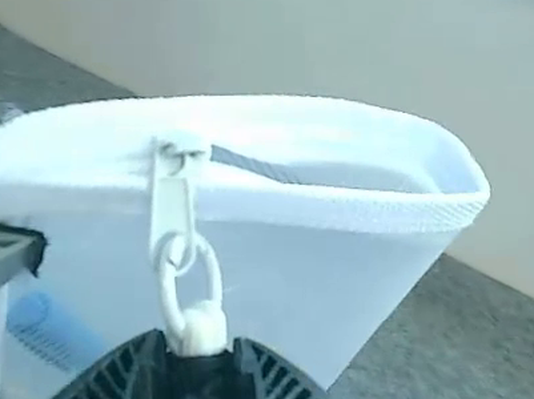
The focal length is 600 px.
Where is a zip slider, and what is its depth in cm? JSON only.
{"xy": [180, 156], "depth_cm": 12.5}
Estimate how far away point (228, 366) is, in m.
0.119
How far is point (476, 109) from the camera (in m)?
0.458
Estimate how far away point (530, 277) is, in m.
0.492
